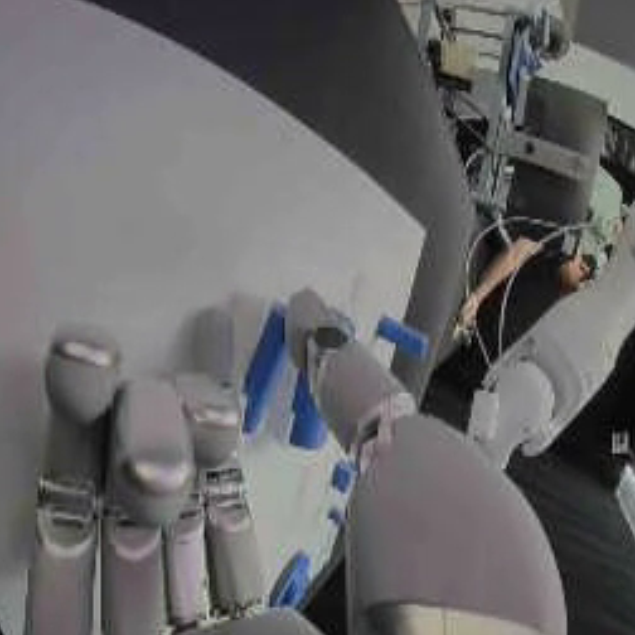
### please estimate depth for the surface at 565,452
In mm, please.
I'd say 2412 millimetres.

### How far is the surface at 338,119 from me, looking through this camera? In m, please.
Close to 0.184 metres.

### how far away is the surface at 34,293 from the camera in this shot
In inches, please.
Its depth is about 3.0 inches.

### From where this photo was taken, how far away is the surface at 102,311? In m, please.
Approximately 0.095 metres.

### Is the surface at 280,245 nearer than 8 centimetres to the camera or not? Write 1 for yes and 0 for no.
0

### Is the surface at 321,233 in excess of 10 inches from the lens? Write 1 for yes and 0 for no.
0

